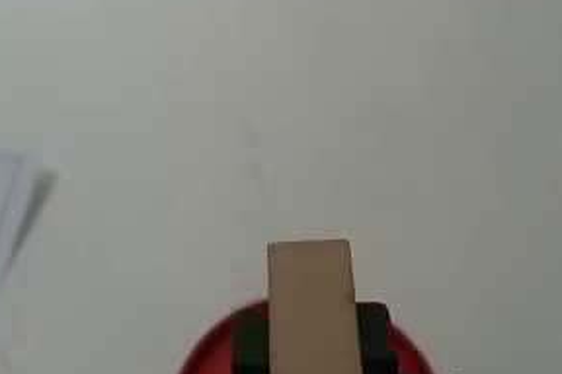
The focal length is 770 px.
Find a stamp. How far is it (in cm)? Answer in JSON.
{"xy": [315, 336], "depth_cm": 14.8}
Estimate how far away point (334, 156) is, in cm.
26.3
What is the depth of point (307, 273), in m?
0.156
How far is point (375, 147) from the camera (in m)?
0.268
